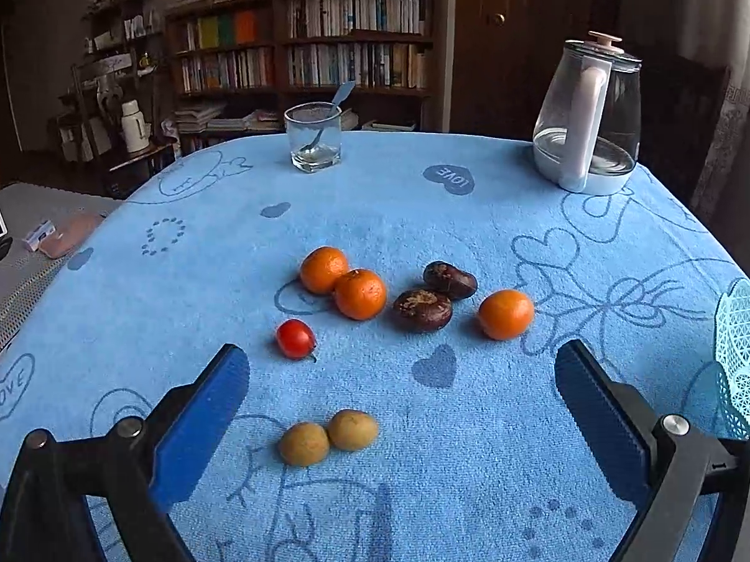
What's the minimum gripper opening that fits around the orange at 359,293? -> 3.9 centimetres
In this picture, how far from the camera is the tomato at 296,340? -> 24.3 centimetres
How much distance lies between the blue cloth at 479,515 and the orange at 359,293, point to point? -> 17.2 centimetres
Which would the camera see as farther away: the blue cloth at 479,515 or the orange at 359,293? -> The orange
